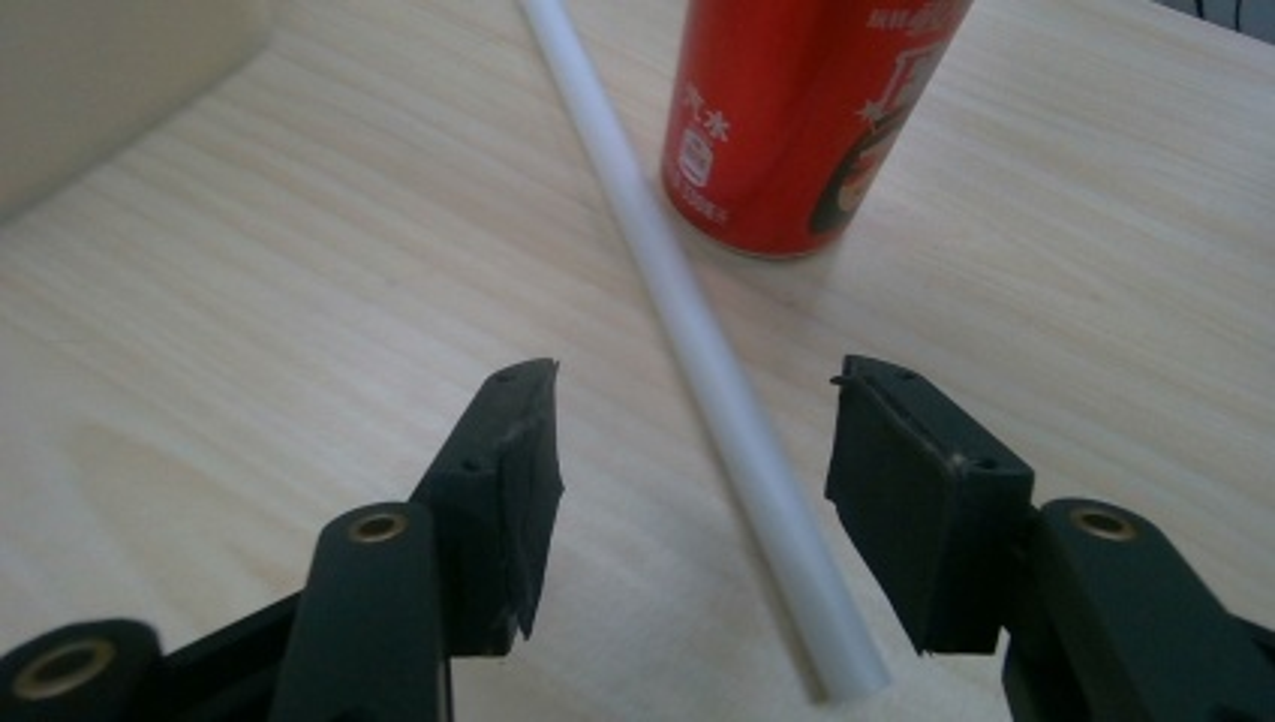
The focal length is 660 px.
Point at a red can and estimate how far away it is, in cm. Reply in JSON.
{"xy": [804, 73], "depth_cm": 13.3}
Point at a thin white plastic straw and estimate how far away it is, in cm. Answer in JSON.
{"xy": [852, 672], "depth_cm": 12.8}
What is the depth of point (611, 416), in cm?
15.2
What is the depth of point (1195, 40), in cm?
25.6
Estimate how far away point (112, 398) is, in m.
0.14
